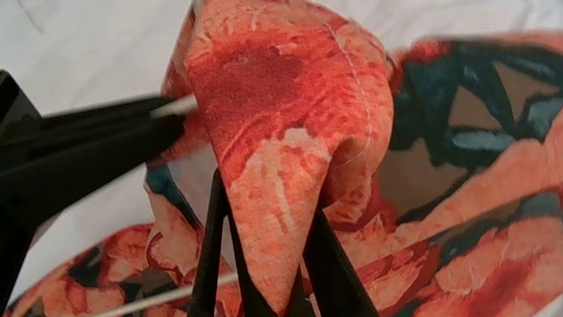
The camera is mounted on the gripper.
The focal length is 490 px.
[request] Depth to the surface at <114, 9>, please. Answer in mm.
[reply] Looks like 569 mm.
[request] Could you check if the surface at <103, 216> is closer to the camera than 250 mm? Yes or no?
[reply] No.
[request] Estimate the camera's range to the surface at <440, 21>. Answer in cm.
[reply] The surface at <440, 21> sits about 54.3 cm away.
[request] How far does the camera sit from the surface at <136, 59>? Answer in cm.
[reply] I'd say 54.8 cm.
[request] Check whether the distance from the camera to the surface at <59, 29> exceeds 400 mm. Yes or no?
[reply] Yes.
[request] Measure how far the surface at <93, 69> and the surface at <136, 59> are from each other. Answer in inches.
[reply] My estimate is 2.1 in.
